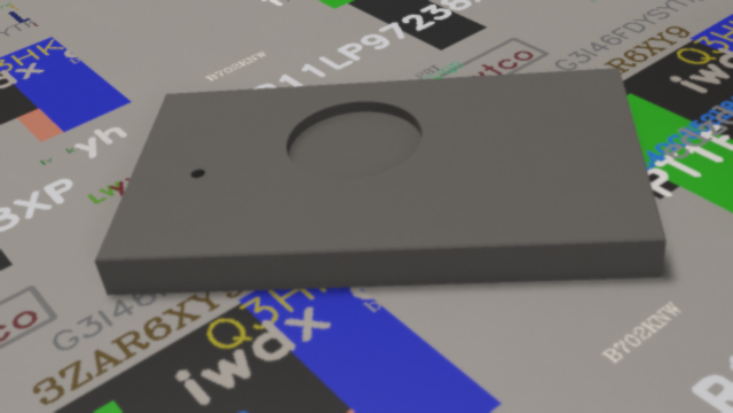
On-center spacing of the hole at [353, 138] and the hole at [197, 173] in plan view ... 0.04 m
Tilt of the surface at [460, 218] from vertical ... 90 degrees
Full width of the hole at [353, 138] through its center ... 0.04 m
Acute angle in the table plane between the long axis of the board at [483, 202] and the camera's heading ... 81 degrees
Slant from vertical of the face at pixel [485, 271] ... 0 degrees
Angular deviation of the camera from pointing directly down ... 52 degrees
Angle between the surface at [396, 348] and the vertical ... 90 degrees
